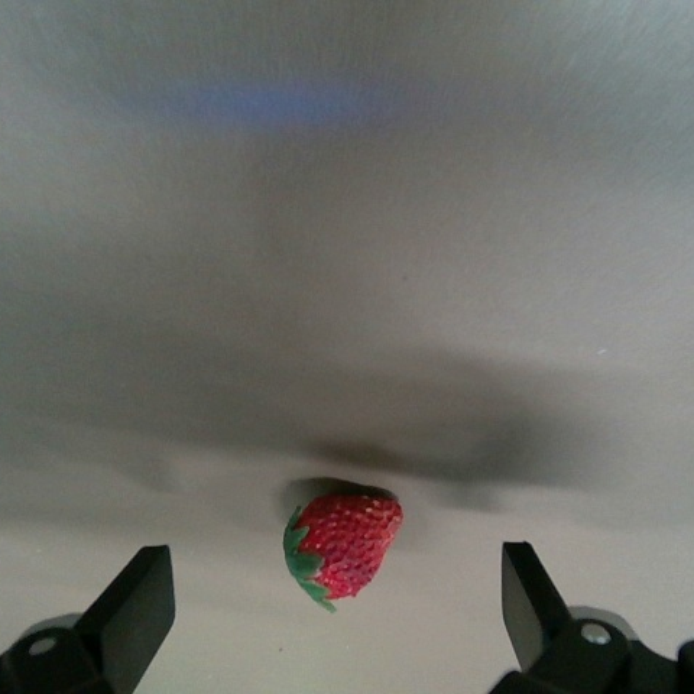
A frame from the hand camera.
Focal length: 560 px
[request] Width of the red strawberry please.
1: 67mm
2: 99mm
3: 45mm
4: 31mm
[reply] 4: 31mm
